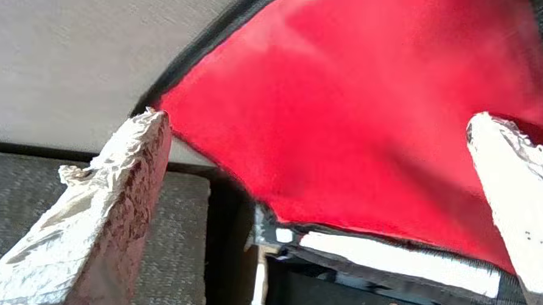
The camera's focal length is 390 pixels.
Tell me the distance from the viewpoint to the point at 217,225.
705 millimeters
How much extra distance from the camera does the point at 35,174 have compared with the point at 343,225?
271 millimeters
From the camera, how far is the point at 27,214?
531 millimeters
how far between the point at 54,34 and the point at 217,225
504 millimeters
Between the point at 112,72 and the point at 266,229, which is nearer the lens?
the point at 112,72
